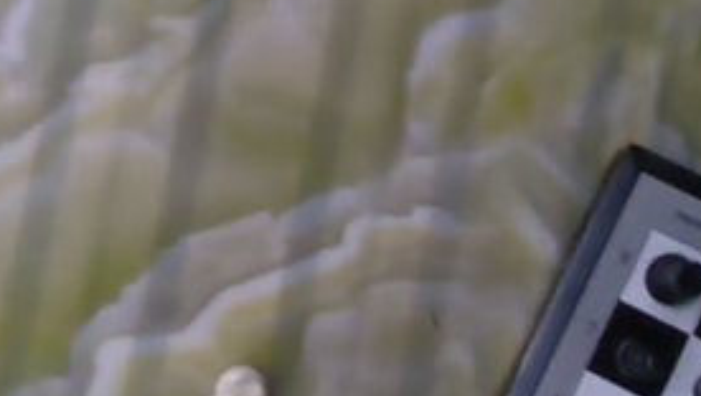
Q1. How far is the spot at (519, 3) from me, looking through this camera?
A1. 34.8 cm

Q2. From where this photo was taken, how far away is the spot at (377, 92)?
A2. 34.7 cm

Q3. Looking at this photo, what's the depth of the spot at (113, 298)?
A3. 34.3 cm

